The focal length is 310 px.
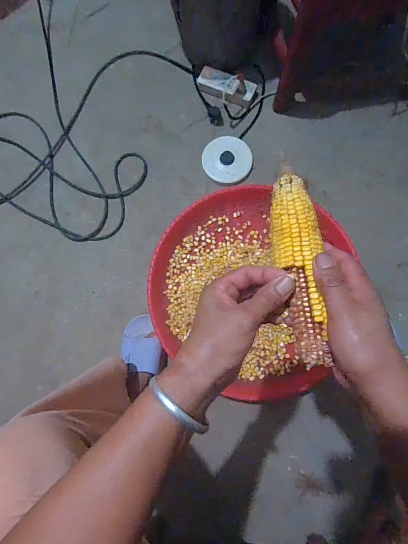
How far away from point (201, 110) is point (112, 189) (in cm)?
30.4

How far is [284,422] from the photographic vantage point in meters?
0.69

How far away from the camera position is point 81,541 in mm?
199

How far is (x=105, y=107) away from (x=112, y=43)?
0.20 meters

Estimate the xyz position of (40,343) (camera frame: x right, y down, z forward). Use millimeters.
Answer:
(-390, 170, 741)

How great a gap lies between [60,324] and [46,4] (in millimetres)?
891

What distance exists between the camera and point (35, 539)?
0.675 ft

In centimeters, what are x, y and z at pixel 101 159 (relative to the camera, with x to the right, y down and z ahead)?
(-26.3, -28.9, 79.7)

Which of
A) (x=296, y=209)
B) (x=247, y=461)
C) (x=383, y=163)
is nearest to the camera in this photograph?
(x=296, y=209)

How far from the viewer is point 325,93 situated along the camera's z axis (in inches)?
30.28

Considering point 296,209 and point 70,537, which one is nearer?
point 70,537

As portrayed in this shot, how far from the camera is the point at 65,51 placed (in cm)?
85.2

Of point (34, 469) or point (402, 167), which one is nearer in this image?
point (34, 469)

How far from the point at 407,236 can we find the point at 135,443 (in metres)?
0.75

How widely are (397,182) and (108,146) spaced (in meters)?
0.72

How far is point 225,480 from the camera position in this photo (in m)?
0.66

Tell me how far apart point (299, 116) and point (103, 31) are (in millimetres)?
587

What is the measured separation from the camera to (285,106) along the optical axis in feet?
2.56

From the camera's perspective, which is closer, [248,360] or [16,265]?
[248,360]

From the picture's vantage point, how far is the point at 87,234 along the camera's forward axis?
0.77 meters

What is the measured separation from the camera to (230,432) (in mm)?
689

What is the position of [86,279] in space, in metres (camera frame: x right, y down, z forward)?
(-0.282, 0.017, 0.746)

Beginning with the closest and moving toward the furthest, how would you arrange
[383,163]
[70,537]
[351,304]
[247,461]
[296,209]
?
[70,537] → [351,304] → [296,209] → [247,461] → [383,163]
